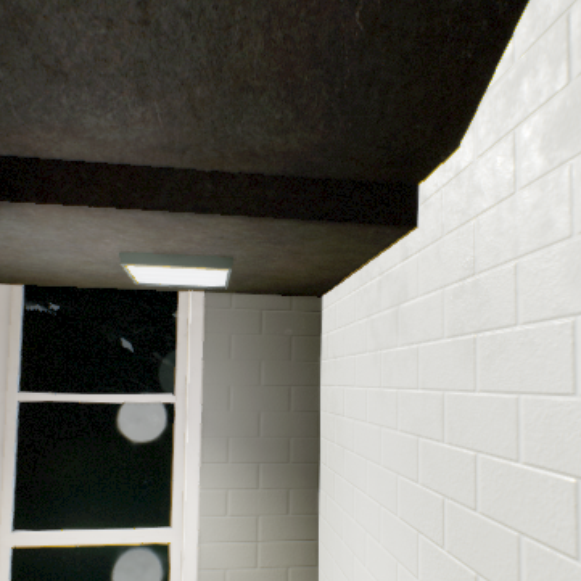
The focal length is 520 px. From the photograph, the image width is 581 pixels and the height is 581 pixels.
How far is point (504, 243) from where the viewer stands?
54.0 inches

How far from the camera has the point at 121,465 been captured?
10.7 ft

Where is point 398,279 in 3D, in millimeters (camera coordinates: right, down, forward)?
(433, -32, 2105)

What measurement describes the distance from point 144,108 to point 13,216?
733mm

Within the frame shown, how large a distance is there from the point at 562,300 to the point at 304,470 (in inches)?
97.7

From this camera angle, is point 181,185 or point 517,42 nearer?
point 517,42

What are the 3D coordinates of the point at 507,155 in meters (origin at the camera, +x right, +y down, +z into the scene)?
(0.56, -0.34, 1.39)

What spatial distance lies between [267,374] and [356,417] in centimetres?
93

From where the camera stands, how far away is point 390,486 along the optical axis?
2032mm

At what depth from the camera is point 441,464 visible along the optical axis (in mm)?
1609

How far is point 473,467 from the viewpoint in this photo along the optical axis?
4.65ft

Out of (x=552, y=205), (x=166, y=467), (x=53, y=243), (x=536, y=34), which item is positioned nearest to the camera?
(x=552, y=205)

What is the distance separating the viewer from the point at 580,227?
1.10 m

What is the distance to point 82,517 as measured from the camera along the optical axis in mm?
3162

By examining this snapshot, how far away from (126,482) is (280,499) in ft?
3.37

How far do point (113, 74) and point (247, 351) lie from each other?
7.11 feet

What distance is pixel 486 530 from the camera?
1326 mm

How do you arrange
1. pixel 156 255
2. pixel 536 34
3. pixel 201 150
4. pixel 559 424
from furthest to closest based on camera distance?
pixel 156 255
pixel 201 150
pixel 536 34
pixel 559 424

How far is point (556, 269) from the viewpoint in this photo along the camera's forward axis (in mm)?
1160

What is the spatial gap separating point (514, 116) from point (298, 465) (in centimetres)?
252

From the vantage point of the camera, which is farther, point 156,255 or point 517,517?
point 156,255

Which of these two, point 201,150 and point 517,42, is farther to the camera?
point 201,150

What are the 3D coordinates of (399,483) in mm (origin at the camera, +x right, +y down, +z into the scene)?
(425, 758, 1934)
